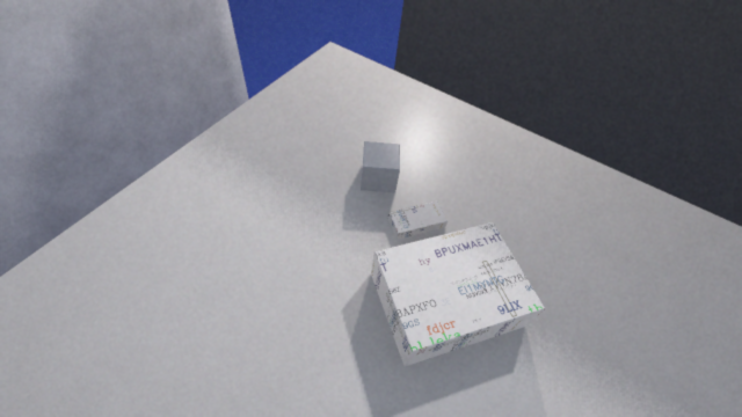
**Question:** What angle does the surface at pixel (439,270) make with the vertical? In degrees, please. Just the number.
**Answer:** 90

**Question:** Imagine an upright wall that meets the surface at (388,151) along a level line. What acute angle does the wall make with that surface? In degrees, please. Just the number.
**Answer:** 90

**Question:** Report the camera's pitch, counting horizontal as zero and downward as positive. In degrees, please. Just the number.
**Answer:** 54

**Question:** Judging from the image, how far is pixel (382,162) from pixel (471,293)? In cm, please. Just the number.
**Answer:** 18.8

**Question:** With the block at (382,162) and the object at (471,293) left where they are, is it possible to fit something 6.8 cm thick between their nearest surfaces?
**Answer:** yep

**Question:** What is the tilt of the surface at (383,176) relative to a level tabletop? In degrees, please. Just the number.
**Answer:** 90

